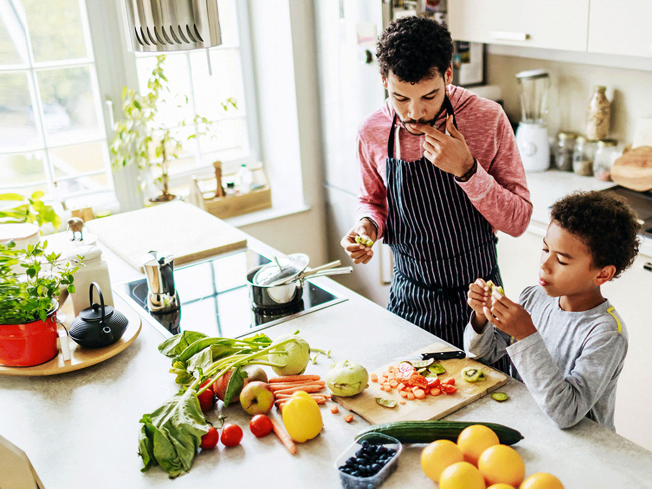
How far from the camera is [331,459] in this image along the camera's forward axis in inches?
50.0

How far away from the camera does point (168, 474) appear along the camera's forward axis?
1.26 meters

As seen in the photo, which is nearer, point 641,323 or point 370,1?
point 641,323

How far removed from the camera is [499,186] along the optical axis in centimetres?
164

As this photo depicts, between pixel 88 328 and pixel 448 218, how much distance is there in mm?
954

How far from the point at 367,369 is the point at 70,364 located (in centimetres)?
71

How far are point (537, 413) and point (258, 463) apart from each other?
1.82 ft

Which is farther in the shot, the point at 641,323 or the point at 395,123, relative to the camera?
the point at 641,323

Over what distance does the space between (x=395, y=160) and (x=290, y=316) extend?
51 centimetres

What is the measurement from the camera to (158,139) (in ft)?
10.5

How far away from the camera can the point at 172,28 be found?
4.60ft

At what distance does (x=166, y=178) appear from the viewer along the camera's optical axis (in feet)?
10.1

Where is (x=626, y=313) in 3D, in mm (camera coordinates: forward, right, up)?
(2384, 1064, -243)

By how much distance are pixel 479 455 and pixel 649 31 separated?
1686 mm

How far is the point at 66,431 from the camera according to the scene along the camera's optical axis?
142 centimetres

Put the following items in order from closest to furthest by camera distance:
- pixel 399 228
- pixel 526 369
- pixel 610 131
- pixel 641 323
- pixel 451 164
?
pixel 526 369, pixel 451 164, pixel 399 228, pixel 641 323, pixel 610 131

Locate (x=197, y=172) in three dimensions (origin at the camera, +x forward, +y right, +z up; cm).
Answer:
(344, -65, 37)

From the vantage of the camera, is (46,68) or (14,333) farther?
(46,68)

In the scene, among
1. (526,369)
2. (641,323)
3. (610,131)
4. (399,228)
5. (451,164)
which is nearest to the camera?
(526,369)

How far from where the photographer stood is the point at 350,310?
1861 mm

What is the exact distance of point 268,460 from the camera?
1.28 m

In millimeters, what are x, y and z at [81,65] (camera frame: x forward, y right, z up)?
(3000, -1075, 789)

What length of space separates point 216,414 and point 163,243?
1.01 metres
